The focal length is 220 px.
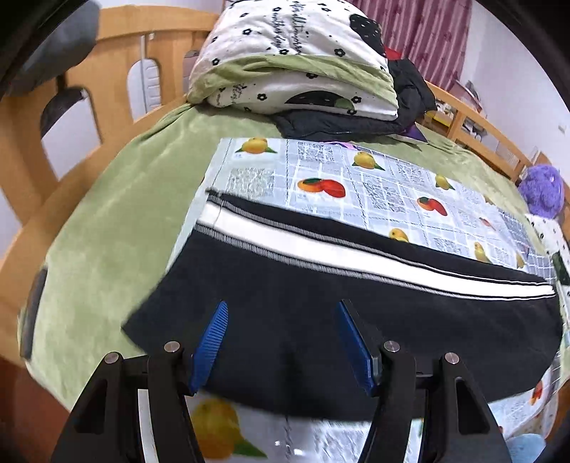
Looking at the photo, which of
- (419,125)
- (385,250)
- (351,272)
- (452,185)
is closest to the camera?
(351,272)

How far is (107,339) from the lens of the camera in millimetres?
165

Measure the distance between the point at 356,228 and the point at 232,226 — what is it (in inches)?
6.58

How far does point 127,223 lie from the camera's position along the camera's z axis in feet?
0.884

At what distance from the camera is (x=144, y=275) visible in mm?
225

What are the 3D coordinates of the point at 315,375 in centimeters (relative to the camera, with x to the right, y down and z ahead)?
(3.2, 12.0, 18.0)

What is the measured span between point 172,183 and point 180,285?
0.686 feet

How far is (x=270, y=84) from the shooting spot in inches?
17.53

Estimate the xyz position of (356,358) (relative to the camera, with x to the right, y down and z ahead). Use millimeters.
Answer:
(31, 46, 79)

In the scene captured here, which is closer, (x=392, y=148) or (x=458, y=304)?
(x=458, y=304)

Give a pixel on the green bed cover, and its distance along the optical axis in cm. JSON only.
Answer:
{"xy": [118, 228], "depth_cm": 26.0}

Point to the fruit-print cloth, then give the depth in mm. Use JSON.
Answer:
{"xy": [356, 178], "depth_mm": 397}

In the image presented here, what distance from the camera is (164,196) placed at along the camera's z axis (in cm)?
31.5

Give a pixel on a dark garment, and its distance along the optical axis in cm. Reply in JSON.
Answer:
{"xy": [356, 125], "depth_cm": 49.9}

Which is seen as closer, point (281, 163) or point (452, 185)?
point (281, 163)

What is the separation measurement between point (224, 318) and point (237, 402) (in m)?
0.112

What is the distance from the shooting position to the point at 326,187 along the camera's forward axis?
1.194 feet

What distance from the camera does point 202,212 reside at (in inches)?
10.49

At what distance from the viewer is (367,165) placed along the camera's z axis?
43.9 cm

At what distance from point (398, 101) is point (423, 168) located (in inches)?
9.55
